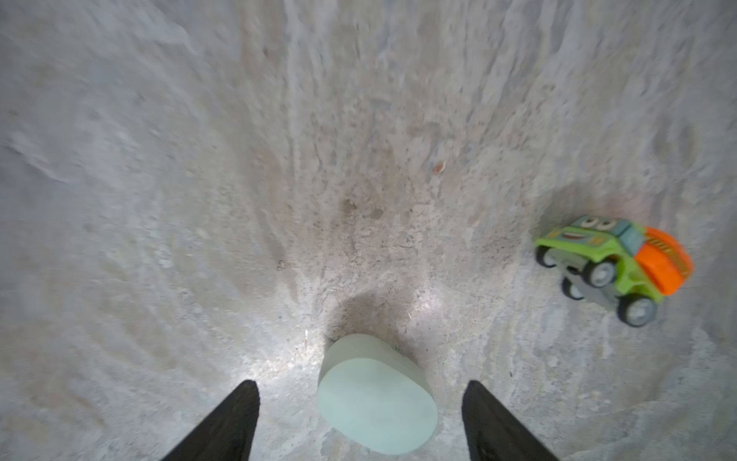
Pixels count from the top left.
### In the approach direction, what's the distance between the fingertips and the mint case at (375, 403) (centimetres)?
About 1.2cm

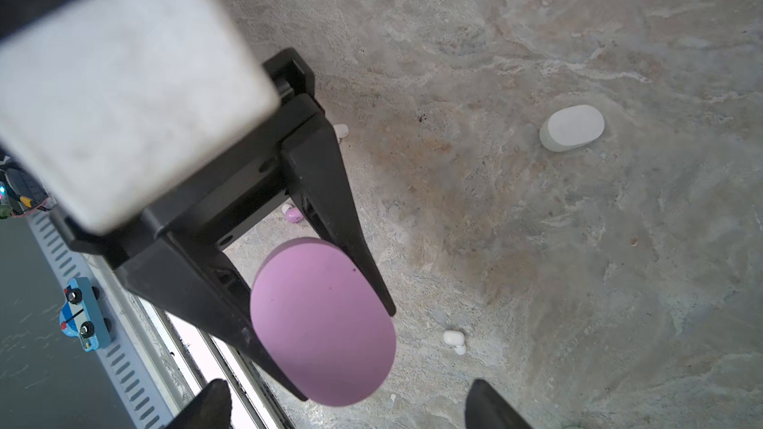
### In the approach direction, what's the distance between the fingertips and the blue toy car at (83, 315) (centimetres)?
About 20.4cm

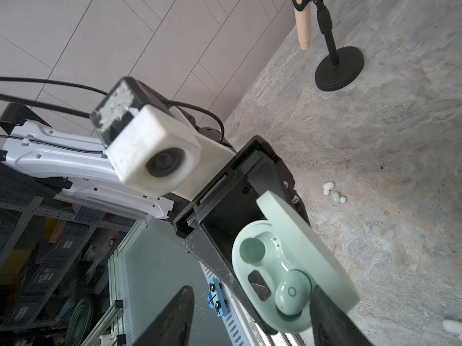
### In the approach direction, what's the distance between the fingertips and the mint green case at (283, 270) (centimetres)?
About 1.5cm

